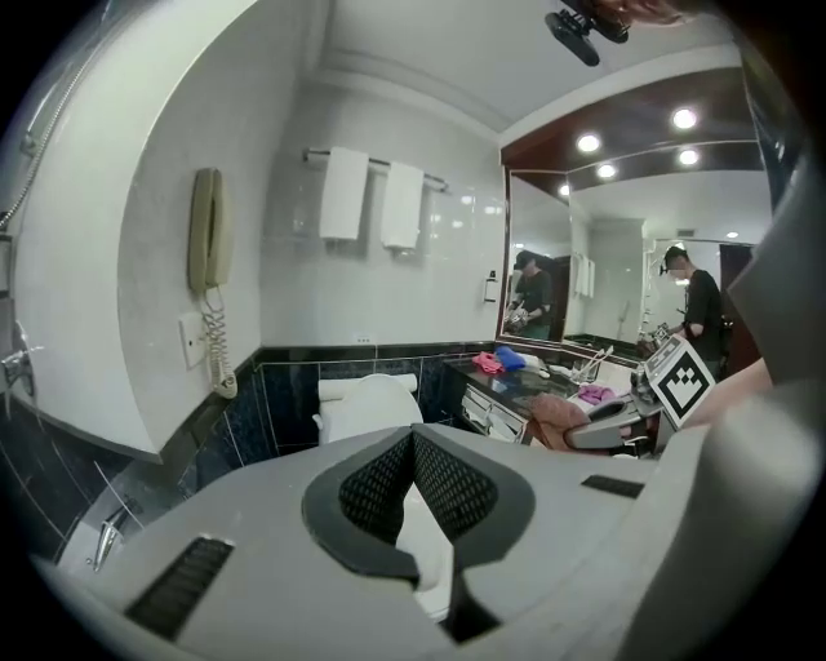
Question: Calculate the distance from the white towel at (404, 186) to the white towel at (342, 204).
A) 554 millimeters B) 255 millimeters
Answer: B)

